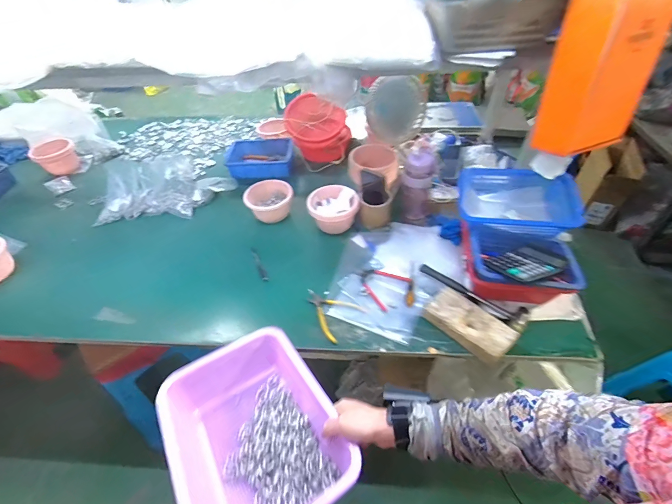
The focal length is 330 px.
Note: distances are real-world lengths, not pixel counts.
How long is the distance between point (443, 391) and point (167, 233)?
39.48 inches

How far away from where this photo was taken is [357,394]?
4.506 ft

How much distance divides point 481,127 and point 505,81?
7.00 inches

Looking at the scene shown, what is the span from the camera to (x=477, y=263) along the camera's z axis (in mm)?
760

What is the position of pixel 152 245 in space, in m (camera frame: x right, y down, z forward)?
(-0.602, -0.022, 1.090)

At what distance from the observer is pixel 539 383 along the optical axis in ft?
2.935

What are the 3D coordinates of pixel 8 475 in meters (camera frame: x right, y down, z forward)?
(-1.230, 0.841, 1.251)

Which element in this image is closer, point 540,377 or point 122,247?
point 540,377

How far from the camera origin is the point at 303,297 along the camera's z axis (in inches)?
34.57

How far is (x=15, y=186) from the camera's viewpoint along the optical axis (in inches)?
51.80

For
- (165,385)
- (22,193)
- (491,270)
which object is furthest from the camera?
(22,193)

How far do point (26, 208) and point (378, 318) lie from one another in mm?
1340

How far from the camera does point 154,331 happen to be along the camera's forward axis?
870 millimetres

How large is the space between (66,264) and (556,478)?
130.4cm

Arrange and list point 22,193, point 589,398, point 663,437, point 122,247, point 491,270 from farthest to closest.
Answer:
point 22,193 > point 122,247 > point 491,270 > point 589,398 > point 663,437

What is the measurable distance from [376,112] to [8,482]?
1.907m

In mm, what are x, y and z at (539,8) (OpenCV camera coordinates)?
(430, -514, 700)

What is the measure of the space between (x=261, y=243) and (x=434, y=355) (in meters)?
0.592

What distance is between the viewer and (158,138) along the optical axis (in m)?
1.541

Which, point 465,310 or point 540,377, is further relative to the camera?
point 540,377

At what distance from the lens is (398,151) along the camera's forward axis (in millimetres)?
1241

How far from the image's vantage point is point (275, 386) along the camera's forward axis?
617 millimetres
